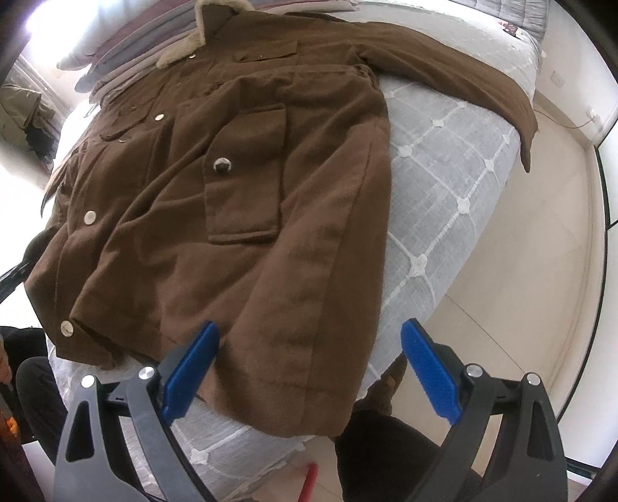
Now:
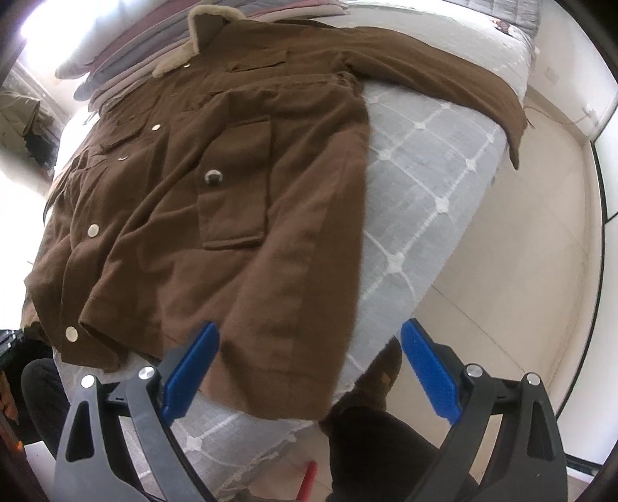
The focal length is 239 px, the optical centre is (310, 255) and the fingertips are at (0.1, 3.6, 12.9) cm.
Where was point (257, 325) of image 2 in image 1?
[271, 331]
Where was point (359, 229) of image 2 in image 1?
[383, 229]
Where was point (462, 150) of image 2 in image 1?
[481, 150]
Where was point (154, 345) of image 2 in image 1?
[152, 345]
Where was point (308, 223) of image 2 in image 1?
[329, 219]
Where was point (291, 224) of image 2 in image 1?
[309, 220]
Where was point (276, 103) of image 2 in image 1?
[290, 91]
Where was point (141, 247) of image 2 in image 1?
[140, 237]
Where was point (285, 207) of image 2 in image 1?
[302, 200]
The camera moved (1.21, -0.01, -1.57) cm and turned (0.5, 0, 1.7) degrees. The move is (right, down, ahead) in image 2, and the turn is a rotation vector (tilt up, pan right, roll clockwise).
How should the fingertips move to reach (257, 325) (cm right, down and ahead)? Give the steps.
In image 1: (271, 331)
Lens distortion: too large to triangulate
Estimated depth ≈ 13.1 cm
Right of the camera ≈ -3.1 cm
Down from the camera ≈ 4.1 cm
Offset = (right, down, depth) − fingertips = (-3.1, 4.1, 13.1) − (0.1, 3.6, 12.9) = (-3.2, 0.5, 0.2) cm
Is that point where the fingertips would close? maybe
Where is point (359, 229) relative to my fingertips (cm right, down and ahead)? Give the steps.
In image 1: (383, 229)
Lens distortion: too large to triangulate
Estimated depth ≈ 17.0 cm
Right of the camera = (x − centre x) × depth / focal length = (359 − 310) × 17.0 / 239 = 3.5 cm
Down from the camera = (y − centre y) × depth / focal length = (229 − 255) × 17.0 / 239 = -1.8 cm
Offset = (right, down, depth) − fingertips = (3.5, -1.8, 17.0) − (0.1, 3.6, 12.9) = (3.4, -5.4, 4.1) cm
Is that point where the fingertips would close? no
